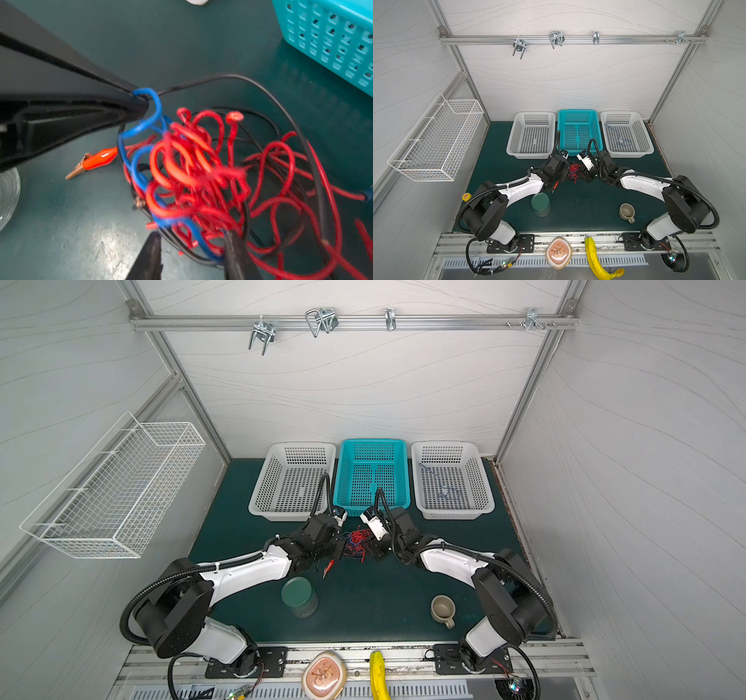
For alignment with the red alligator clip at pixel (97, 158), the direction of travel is left.
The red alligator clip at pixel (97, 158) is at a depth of two hundred sixteen millimetres.
